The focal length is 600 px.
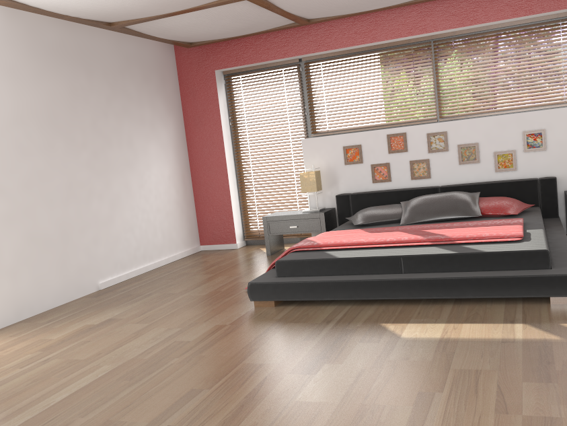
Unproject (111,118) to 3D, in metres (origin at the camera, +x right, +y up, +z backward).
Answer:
(-1.70, 0.93, -5.95)

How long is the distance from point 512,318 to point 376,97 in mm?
3686

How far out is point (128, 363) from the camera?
3380 millimetres

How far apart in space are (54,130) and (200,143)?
2169mm

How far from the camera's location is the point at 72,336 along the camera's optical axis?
4.11 m

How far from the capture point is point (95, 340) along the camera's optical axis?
3922 millimetres

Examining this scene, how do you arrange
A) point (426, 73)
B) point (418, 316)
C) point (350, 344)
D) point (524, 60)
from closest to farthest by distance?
point (350, 344) → point (418, 316) → point (524, 60) → point (426, 73)

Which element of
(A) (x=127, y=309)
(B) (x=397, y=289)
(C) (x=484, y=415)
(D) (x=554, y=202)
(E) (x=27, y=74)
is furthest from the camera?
(D) (x=554, y=202)

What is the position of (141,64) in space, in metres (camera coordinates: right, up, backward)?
(-1.53, 1.59, -6.48)

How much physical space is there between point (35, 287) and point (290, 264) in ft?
7.11

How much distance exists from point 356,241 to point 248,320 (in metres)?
1.06

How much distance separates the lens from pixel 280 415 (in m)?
2.48

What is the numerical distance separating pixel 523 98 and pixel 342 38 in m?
1.96

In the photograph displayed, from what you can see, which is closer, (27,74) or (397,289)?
(397,289)

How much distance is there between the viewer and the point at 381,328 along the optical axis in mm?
3471

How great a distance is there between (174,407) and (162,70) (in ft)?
16.2

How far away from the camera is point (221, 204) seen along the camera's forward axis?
7.16 meters

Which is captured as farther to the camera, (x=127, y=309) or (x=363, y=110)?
(x=363, y=110)

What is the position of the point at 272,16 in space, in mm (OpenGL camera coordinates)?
(-107, 1857, -5676)

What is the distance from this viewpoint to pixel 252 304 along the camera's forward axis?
4.39 m

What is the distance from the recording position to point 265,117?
698 centimetres

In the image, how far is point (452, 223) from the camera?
4.87m

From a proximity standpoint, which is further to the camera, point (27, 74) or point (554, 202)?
point (554, 202)
